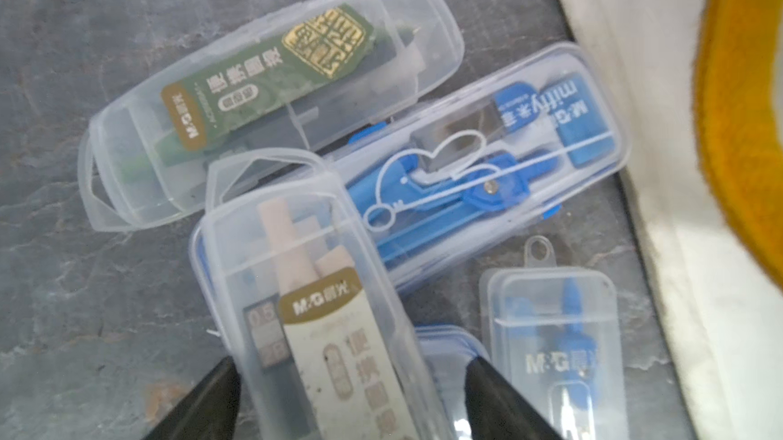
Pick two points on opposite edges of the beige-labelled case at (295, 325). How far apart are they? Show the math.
Physical size ≈ 4.9 cm
Edges: (231, 351), (393, 288)
Apparent size = √((393 − 231)² + (351 − 288)²) = 174 px
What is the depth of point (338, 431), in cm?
7.4
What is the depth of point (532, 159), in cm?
10.8
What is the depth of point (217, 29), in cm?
12.0
